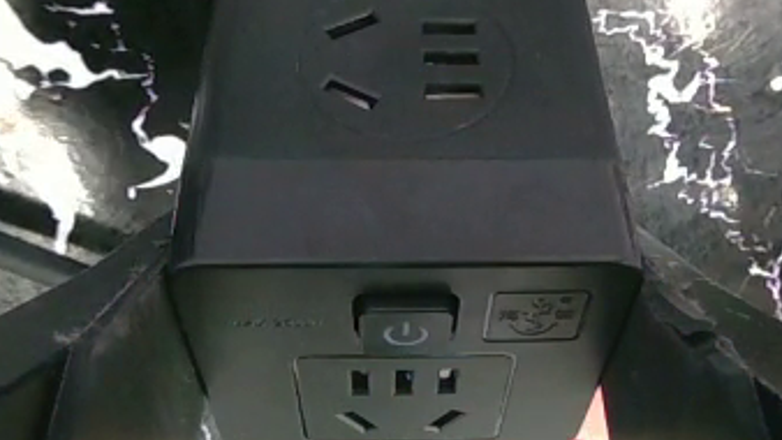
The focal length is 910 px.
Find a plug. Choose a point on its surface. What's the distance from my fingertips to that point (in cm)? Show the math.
Where the fingertips would meet: at (410, 234), depth ~ 14.9 cm
Plug: at (406, 258), depth ~ 10.8 cm
Forward = object depth - fingertip depth = 10.8 - 14.9 = -4.1 cm
Right of the fingertips ~ 0.0 cm
Down from the fingertips ~ -0.3 cm
Distance = sqrt(forward**2 + right**2 + down**2) = sqrt((-4.1)**2 + 0.0**2 + (-0.3)**2) = 4.1 cm
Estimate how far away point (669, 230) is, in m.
0.251
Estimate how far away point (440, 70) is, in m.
0.127
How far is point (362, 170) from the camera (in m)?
0.115
